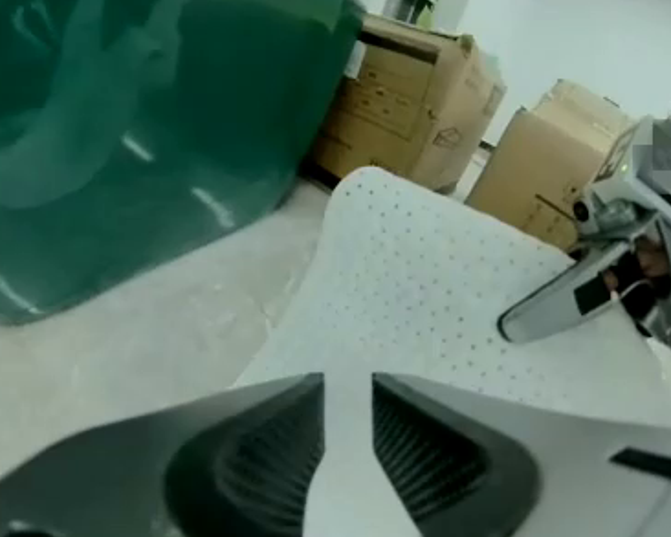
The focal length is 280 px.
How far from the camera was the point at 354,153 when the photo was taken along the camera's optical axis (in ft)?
2.471

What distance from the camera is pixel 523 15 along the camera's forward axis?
5.205 feet

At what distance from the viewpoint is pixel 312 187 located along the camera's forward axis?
2.939 ft

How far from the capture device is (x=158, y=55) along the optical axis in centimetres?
22.5

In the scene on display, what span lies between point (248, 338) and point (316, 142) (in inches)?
25.46

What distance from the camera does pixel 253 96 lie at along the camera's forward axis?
1.251 ft

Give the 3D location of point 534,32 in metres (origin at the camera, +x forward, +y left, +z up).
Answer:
(1.751, -1.962, 2.315)

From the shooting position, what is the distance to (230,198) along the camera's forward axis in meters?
0.530

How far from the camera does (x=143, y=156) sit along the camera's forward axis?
311 millimetres

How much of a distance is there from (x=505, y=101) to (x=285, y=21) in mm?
3039

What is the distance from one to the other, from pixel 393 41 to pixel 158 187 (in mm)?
601

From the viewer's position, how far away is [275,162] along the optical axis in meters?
0.569

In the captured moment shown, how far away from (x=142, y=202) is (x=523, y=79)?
3.308 metres

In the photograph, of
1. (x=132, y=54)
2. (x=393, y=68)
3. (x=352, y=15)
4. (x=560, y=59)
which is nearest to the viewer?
(x=132, y=54)

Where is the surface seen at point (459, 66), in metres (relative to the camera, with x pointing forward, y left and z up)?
(0.477, -0.270, 0.441)

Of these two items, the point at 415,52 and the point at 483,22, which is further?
the point at 483,22

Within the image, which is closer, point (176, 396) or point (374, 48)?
point (176, 396)

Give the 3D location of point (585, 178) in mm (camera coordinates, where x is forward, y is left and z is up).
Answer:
(412, -502, 170)

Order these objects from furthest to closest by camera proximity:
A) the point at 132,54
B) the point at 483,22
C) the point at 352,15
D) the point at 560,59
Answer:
the point at 560,59
the point at 483,22
the point at 352,15
the point at 132,54

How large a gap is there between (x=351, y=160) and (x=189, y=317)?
0.597 m

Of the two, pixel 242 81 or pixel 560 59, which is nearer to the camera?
pixel 242 81

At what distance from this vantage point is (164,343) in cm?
40.7

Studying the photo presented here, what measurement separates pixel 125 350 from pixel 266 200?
1.427 feet
